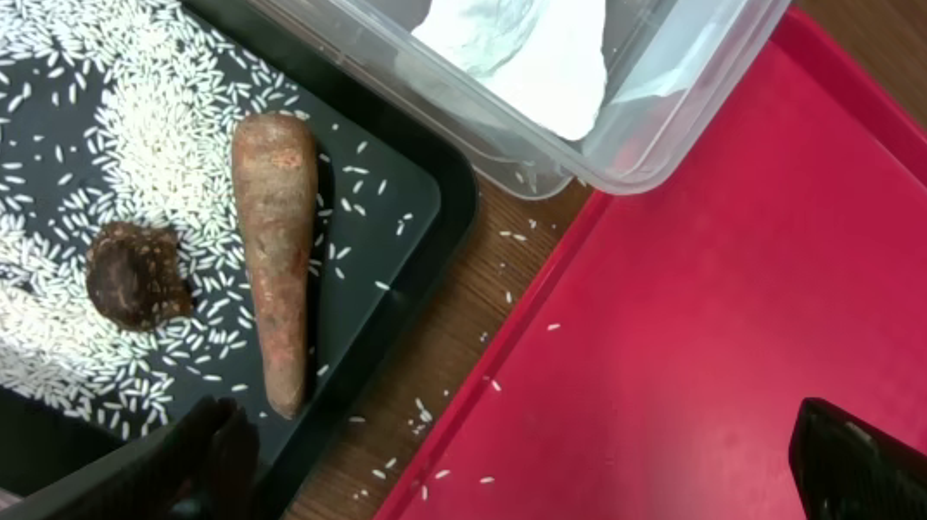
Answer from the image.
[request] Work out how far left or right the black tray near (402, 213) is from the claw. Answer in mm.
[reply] About 55 millimetres left, I think.
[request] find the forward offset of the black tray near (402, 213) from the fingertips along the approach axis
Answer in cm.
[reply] The black tray near (402, 213) is 16.3 centimetres ahead.
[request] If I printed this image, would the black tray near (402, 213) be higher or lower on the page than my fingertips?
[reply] The black tray near (402, 213) is higher in the image.
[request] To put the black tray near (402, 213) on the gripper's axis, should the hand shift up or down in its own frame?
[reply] Shift down.
